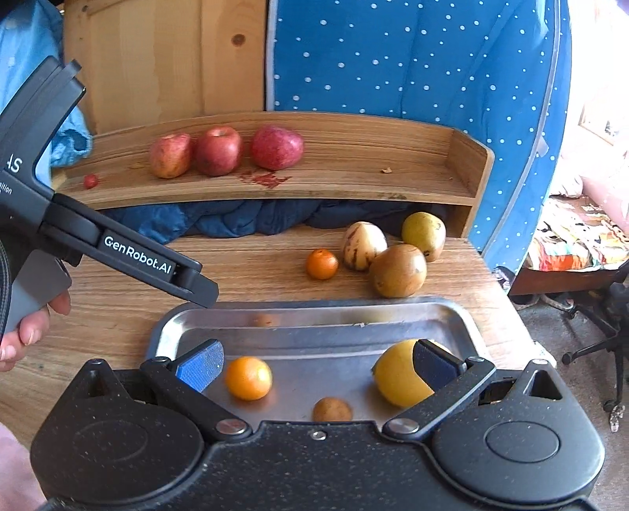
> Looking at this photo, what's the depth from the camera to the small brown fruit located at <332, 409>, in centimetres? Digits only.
19.0
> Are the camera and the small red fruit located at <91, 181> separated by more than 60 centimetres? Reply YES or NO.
NO
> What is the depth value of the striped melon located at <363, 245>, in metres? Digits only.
0.306
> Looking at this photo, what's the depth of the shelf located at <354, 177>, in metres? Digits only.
0.366
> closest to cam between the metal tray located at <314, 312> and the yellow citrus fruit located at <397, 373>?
yellow citrus fruit
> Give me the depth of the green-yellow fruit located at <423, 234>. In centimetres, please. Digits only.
32.2
